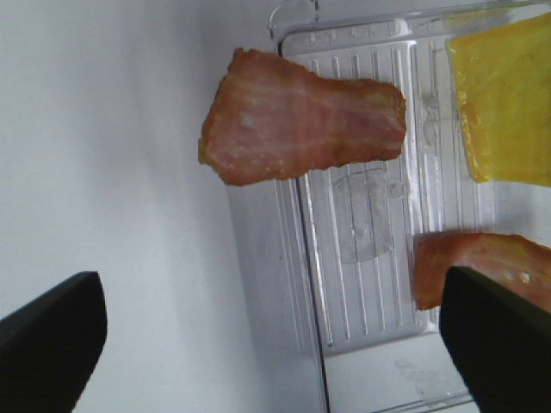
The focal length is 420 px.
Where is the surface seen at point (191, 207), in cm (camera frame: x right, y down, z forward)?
(-4.4, 1.1, 22.6)

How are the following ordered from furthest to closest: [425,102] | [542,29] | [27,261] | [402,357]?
[402,357]
[425,102]
[27,261]
[542,29]

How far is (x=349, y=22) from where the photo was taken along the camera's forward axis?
222 millimetres

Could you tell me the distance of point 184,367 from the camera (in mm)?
240

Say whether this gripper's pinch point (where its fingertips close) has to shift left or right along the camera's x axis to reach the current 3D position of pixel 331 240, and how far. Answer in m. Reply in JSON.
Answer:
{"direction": "right", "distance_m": 0.033}

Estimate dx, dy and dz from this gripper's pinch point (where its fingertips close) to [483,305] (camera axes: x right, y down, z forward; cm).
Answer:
(4.9, -0.4, -2.0)

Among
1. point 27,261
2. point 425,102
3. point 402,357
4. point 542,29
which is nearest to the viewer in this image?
point 542,29

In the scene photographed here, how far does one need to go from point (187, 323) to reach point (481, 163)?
18.7 centimetres

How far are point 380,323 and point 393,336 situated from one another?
0.042 feet

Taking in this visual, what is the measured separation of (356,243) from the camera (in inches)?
9.63

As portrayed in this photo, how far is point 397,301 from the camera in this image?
255 mm

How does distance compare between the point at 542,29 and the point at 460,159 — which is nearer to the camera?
the point at 542,29

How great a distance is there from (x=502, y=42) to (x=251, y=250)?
0.166 m

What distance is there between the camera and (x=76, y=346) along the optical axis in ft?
0.339

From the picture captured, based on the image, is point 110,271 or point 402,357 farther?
point 402,357

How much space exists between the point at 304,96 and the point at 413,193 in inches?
4.05

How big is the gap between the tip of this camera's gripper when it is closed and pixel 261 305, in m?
0.126

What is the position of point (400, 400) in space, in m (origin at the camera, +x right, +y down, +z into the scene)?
(0.079, 0.133, 0.268)

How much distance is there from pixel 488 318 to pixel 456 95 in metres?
0.169

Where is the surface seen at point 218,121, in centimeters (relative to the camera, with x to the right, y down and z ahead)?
(-2.0, -2.4, 15.4)

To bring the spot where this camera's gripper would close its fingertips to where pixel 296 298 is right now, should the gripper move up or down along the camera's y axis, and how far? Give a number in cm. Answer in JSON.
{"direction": "down", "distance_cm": 3.3}

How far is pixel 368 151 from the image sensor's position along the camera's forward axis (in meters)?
0.233

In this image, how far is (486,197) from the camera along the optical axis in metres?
0.253

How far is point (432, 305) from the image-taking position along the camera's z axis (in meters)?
0.251

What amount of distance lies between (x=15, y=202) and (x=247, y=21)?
0.477ft

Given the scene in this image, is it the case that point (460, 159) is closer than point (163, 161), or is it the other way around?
point (163, 161)

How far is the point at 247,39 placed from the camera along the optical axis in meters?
0.215
